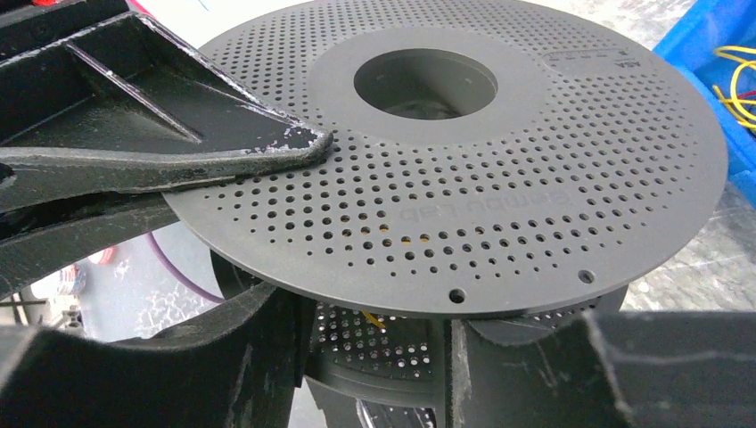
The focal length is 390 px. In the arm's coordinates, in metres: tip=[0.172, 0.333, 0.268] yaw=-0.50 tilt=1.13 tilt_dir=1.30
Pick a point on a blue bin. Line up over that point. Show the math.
Blue bin: at (718, 24)
Going straight down, the gripper lands at: (370, 260)
Offset right in the picture ≈ 0.181 m
Offset up in the picture ≈ 0.176 m
Picture right, in the arm's axes = (cos(yaw), sin(yaw)) = (cos(-0.50), sin(-0.50)) = (0.878, -0.479)
Picture up, in the arm's axes = (-sin(yaw), cos(yaw)) = (0.479, 0.878)
Move = offset right × picture right + offset up × picture up = 0.181 × (0.878, -0.479) + 0.176 × (0.479, 0.878) = (0.243, 0.068) m
Goal = tip + move = (0.172, 0.333) + (0.243, 0.068) = (0.415, 0.401) m
Length of the move = √(0.243² + 0.068²) = 0.252 m
Lined up before the move (within 0.02 m)? 0.252 ≥ 0.02, so no
